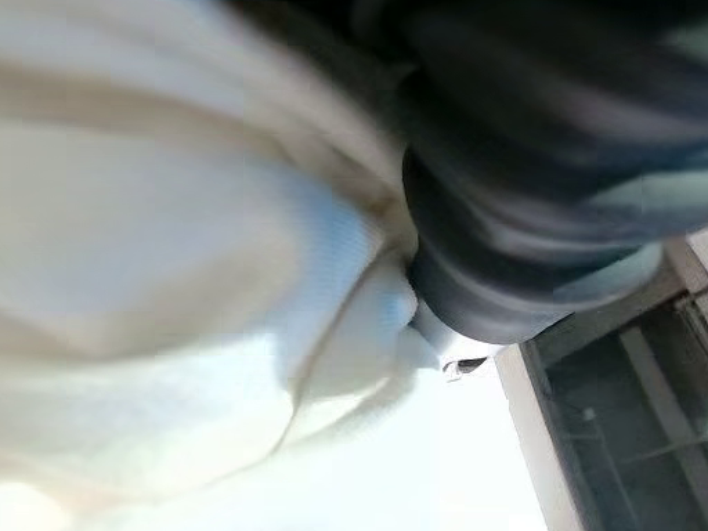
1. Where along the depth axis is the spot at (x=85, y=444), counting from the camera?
roughly 10.0 cm
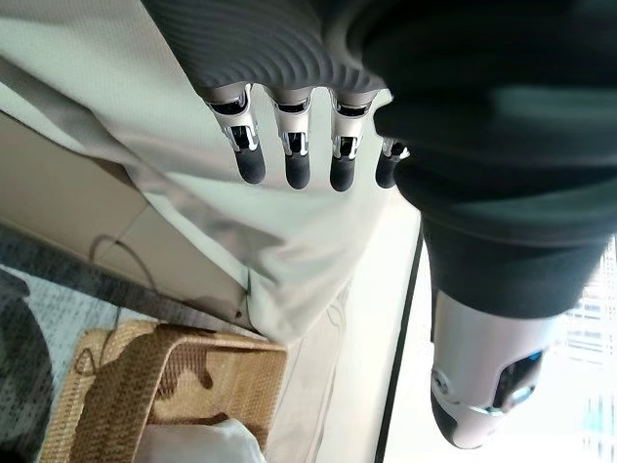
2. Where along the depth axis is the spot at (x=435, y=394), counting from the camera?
roughly 6.8 cm
